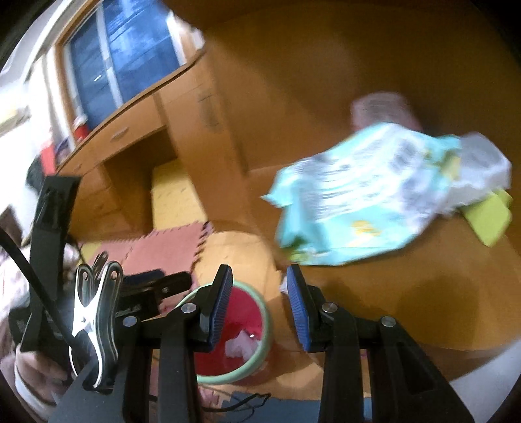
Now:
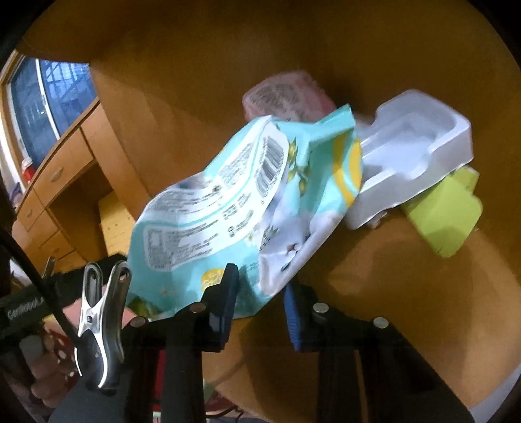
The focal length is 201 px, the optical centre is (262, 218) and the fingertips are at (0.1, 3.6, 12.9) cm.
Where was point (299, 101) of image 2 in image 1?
[398, 117]
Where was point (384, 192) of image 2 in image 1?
[461, 194]
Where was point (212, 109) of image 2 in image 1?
[321, 105]
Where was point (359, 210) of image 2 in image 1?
[449, 199]
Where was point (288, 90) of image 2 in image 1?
[390, 107]
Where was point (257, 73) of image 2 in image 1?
[359, 84]
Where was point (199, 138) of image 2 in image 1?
[306, 125]
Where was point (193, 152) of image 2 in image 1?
[298, 136]
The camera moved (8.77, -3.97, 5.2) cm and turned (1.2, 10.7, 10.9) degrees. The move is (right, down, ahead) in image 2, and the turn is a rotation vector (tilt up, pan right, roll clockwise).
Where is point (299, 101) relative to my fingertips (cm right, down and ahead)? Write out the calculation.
Same point in image 1: (398, 117)
Lens distortion: too large to triangulate
Estimated depth ~ 21.6 cm
Right of the camera ~ 4.6 cm
Down from the camera ~ -14.5 cm
From the fingertips = (right, down, depth) - fingertips = (4.6, -14.5, 21.6) - (0.1, 3.6, 12.9) = (4.5, -18.1, 8.7) cm
Between the fingers? no
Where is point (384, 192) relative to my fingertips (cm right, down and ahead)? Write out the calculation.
Same point in image 1: (461, 194)
Lens distortion: too large to triangulate
Estimated depth ~ 11.2 cm
Right of the camera ~ 7.9 cm
Down from the camera ~ -1.6 cm
From the fingertips = (right, down, depth) - fingertips = (7.9, -1.6, 11.2) - (0.1, 3.6, 12.9) = (7.8, -5.2, -1.7) cm
Between the fingers? no
